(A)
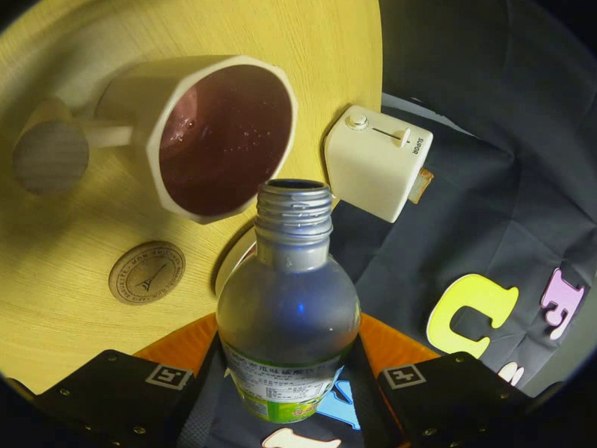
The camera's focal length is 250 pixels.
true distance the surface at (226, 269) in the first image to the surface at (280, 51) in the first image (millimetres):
326
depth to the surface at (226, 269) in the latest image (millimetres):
325
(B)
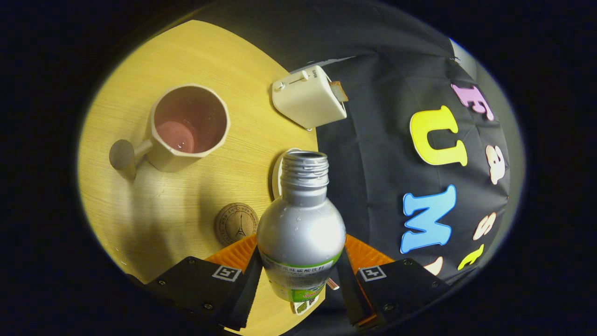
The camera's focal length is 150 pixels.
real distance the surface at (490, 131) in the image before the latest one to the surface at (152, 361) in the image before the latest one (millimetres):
1037
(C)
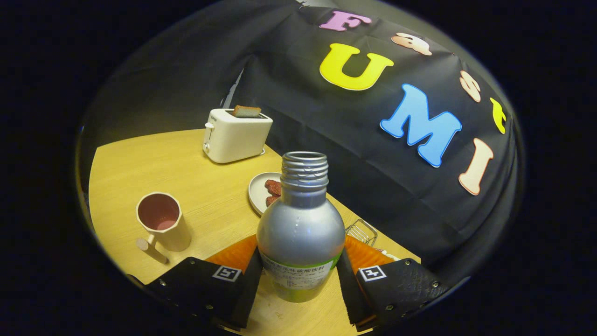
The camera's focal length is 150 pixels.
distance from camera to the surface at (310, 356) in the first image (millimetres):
89
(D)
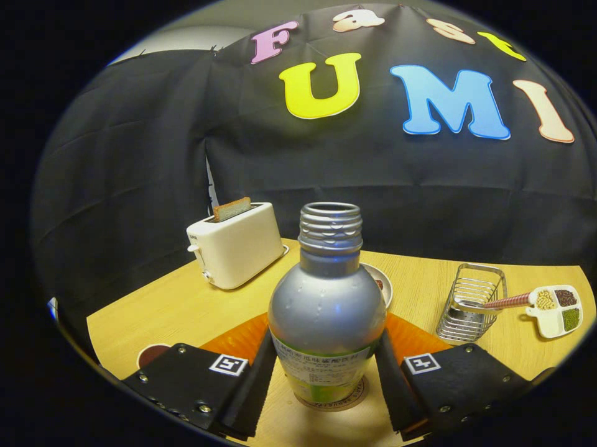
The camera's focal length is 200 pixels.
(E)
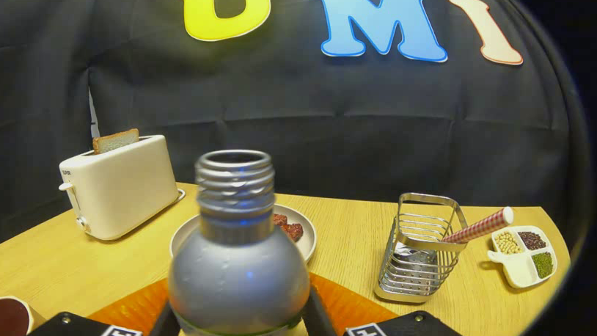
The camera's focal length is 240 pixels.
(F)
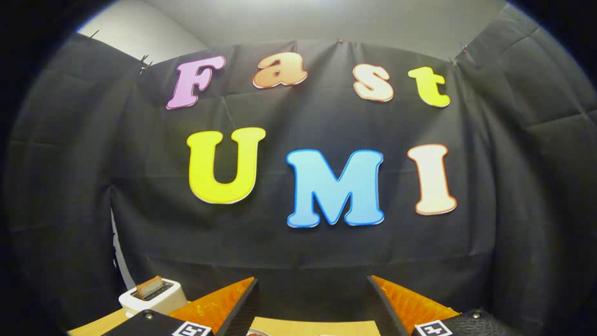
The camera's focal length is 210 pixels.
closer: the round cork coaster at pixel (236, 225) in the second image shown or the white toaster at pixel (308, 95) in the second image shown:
round cork coaster
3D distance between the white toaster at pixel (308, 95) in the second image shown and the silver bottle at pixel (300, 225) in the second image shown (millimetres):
381
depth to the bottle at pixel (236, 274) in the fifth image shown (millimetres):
80
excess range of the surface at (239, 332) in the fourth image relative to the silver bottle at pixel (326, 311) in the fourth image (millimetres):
25
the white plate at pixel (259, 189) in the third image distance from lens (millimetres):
432
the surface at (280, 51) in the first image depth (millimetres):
214
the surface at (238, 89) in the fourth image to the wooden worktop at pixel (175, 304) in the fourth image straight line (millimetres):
959
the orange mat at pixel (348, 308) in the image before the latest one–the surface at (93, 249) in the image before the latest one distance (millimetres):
417
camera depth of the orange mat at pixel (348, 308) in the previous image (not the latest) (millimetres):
101
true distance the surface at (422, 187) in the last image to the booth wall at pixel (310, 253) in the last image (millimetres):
483
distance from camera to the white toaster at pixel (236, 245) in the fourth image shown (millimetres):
451
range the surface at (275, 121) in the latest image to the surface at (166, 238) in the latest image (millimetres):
701
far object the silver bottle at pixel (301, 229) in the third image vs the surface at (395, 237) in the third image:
surface at (395, 237) in the third image
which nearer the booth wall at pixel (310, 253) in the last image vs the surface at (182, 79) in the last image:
booth wall at pixel (310, 253) in the last image
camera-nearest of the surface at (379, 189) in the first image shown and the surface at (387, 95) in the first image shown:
surface at (379, 189) in the first image shown
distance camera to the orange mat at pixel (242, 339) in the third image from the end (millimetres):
100
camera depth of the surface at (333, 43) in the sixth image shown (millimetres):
863
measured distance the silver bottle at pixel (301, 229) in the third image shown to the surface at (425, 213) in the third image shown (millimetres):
712
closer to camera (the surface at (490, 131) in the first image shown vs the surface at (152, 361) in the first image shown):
surface at (152, 361) in the first image shown
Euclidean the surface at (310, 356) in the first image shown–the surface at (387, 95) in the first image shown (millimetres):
981
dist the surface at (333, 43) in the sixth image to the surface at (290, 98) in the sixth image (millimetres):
444
